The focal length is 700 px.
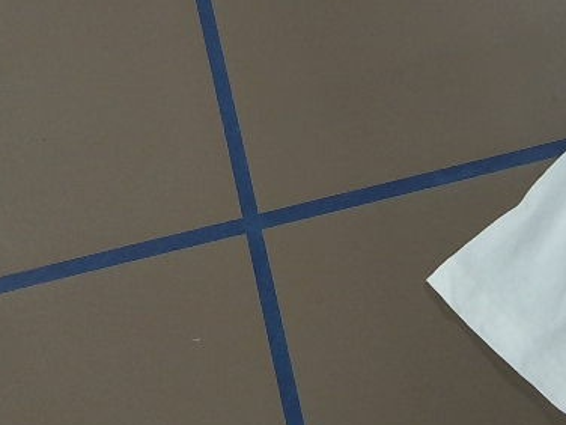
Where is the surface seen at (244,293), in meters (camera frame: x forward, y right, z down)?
(0.423, -0.022, 0.048)

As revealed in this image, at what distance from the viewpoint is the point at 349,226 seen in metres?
0.425

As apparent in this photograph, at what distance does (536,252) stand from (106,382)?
0.264 metres

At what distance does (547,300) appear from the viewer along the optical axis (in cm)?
40.2

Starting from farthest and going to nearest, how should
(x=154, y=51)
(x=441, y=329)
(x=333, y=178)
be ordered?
(x=154, y=51), (x=333, y=178), (x=441, y=329)

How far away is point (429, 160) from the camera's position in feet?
1.411

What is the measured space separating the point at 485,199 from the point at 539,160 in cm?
4.4

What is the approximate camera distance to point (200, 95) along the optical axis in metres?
0.454

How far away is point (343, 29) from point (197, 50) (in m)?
0.096

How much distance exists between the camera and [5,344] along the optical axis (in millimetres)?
430

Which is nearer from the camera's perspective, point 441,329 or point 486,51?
point 441,329

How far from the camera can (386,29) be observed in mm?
452

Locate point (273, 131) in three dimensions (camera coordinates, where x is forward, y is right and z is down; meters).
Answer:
(0.444, -0.006, -0.051)

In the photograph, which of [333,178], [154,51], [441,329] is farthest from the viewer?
[154,51]

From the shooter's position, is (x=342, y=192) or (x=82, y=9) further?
(x=82, y=9)

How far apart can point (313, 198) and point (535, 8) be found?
0.194m

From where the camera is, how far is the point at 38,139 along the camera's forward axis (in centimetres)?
45.7

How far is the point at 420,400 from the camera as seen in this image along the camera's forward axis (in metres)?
0.399

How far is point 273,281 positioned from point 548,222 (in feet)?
0.558

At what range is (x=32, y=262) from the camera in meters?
0.440

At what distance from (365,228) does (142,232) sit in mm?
136

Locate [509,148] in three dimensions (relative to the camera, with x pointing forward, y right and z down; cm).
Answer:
(42.7, 14.2, -4.0)

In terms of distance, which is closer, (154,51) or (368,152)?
(368,152)
